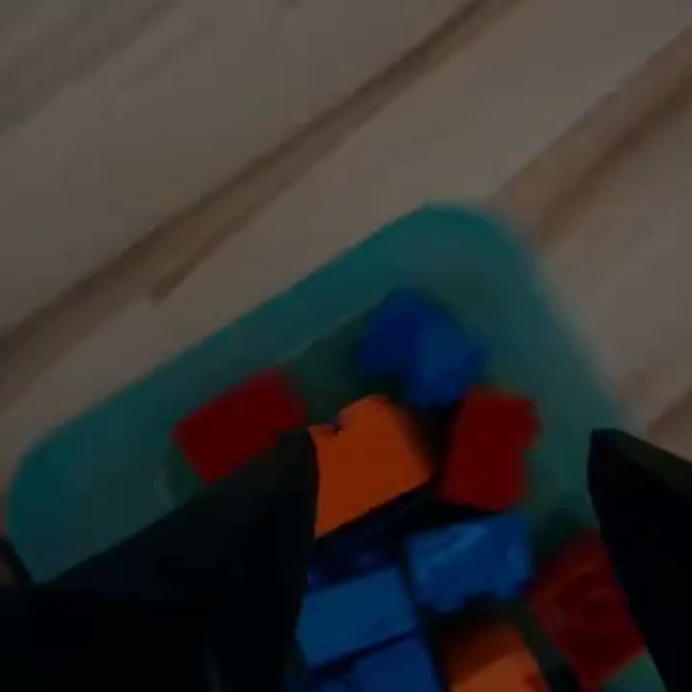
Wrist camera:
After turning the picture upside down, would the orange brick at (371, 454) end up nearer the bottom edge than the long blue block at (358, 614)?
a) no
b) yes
b
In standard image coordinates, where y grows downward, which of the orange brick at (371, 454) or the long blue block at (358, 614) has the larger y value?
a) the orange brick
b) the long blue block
b
